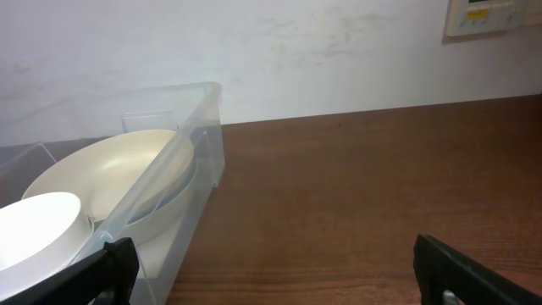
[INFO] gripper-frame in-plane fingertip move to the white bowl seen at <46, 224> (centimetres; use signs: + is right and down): (-15.7, 5.5)
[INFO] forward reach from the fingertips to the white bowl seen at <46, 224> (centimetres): 8.0
